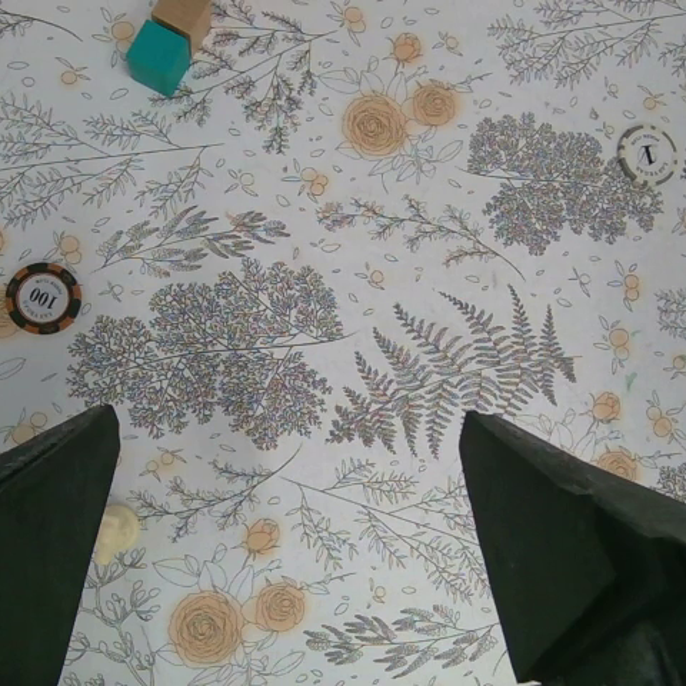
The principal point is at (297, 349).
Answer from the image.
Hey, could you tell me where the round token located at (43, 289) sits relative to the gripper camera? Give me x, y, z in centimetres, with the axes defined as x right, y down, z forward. (-13.8, -3.3, 33.2)
